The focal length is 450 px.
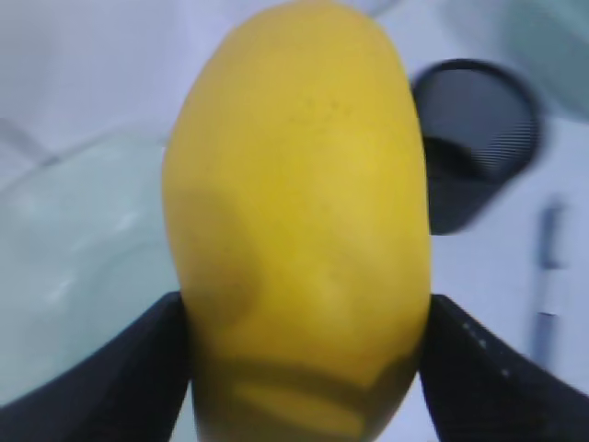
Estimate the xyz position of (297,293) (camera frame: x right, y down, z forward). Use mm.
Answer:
(1, 16, 83)

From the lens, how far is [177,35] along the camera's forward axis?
0.302 meters

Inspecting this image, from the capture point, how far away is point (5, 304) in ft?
0.973

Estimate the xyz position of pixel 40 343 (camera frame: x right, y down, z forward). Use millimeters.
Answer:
(-168, 92, 303)

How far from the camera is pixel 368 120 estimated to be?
88mm

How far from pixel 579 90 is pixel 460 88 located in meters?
0.131

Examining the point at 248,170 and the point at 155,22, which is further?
the point at 155,22

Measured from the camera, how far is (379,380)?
0.296 feet

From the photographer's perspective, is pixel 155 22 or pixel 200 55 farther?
pixel 200 55

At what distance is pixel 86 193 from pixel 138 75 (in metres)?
0.088

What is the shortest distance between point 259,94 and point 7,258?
0.282m

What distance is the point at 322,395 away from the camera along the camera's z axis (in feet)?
0.286

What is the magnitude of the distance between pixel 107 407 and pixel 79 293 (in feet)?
0.928

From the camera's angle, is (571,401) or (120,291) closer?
(571,401)

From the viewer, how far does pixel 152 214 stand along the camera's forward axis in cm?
32.9

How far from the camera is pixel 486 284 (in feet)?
1.037

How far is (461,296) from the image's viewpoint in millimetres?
314

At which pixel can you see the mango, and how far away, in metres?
(299, 222), 0.083 metres
